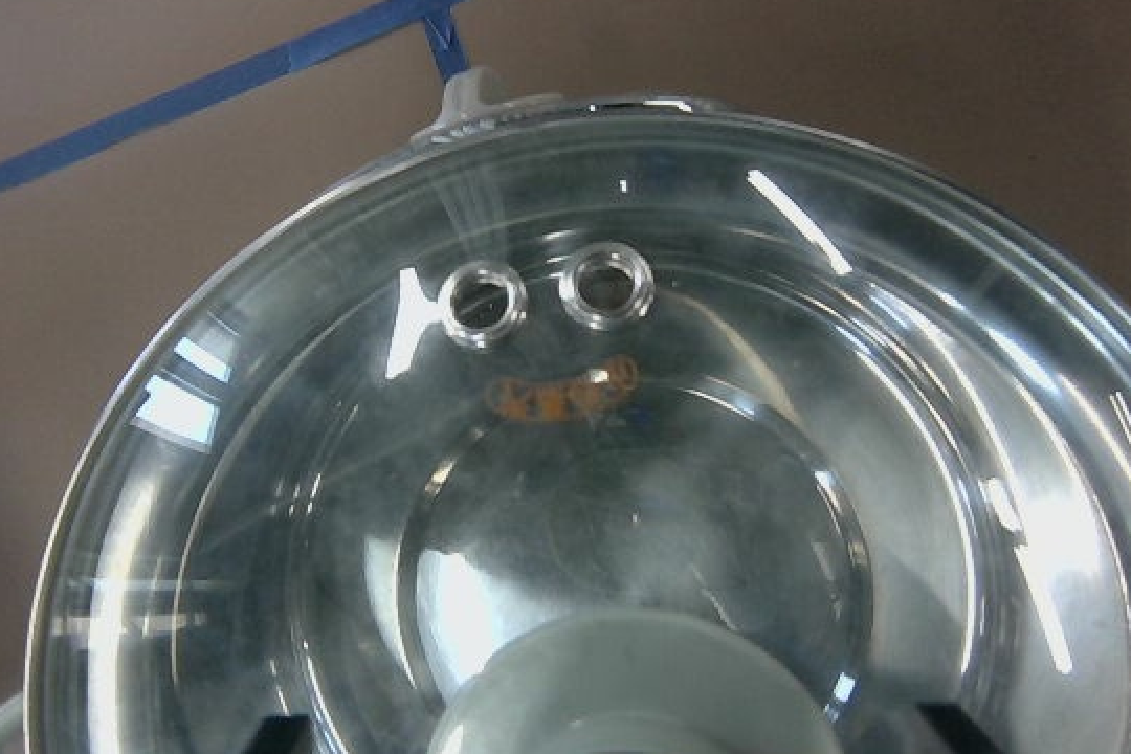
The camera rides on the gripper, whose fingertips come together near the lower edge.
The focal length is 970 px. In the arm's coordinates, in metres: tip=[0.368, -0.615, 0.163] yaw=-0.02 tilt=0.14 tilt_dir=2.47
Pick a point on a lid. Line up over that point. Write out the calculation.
Lid: at (430, 497)
Spot straight below the gripper: (603, 728)
Gap right in the picture ~ -0.051 m
Gap up in the picture ~ 0.023 m
Picture right, in the arm's axes = (cos(yaw), sin(yaw)) = (cos(-0.02), sin(-0.02)) = (1.000, -0.020)
Picture up, in the arm's axes = (-sin(yaw), cos(yaw)) = (0.020, 1.000)
Move = gap right * picture right + gap up * picture up = -0.051 * (1.000, -0.020) + 0.023 * (0.020, 1.000) = (-0.051, 0.024) m
Target = tip + move = (0.368, -0.615) + (-0.051, 0.024) = (0.317, -0.591) m
Length of the move = sqrt((-0.051)**2 + 0.024**2) = 0.056 m
Lined up before the move (within 0.02 m)? 0.056 >= 0.02, so no
